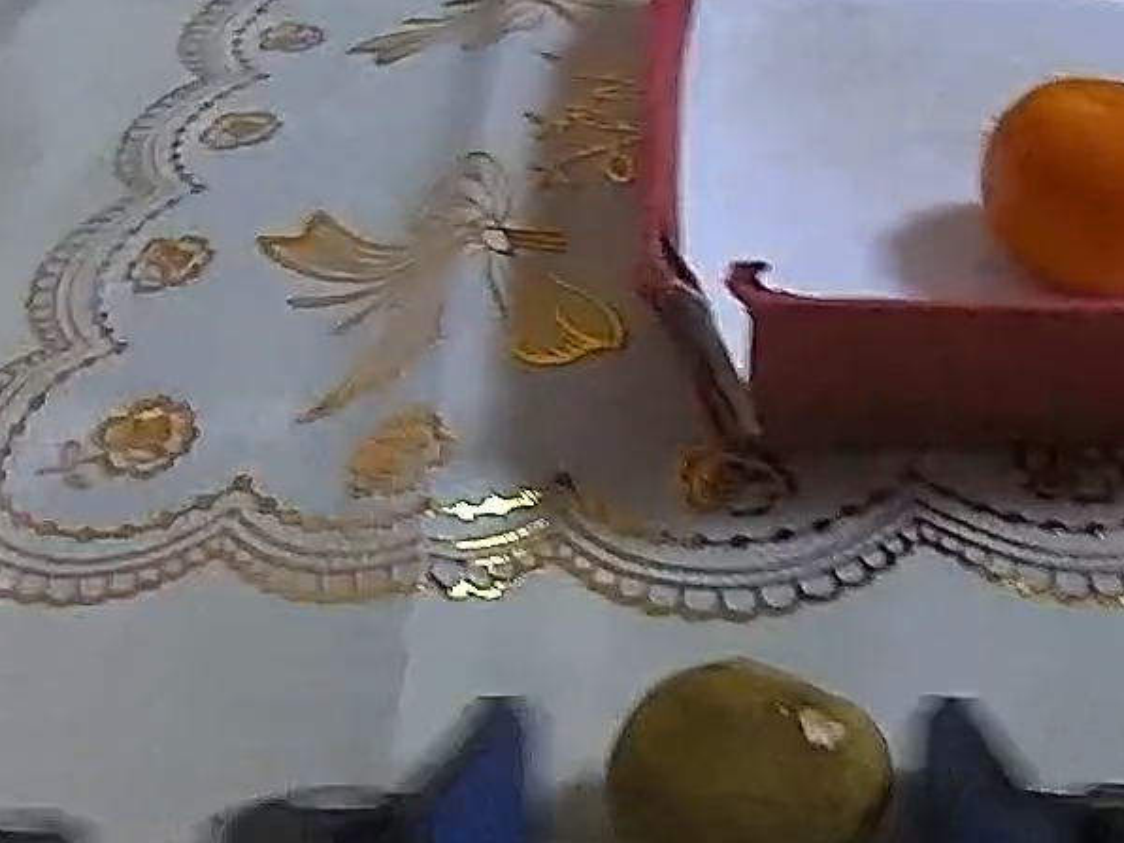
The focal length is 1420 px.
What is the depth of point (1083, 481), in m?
0.213
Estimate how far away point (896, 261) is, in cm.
25.8
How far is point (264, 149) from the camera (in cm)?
29.0
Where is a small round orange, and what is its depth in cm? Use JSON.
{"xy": [1098, 180], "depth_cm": 23.4}
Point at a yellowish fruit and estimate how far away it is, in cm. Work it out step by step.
Position in the image: (742, 785)
Endpoints: (616, 737), (860, 838)
Apparent size = √((860 - 616)² + (838 - 737)²) = 264 px
Physical size ≈ 2.9 cm
Distance = focal length · physical size / apparent size = 1420 · 2.9 / 264 = 15.6 cm
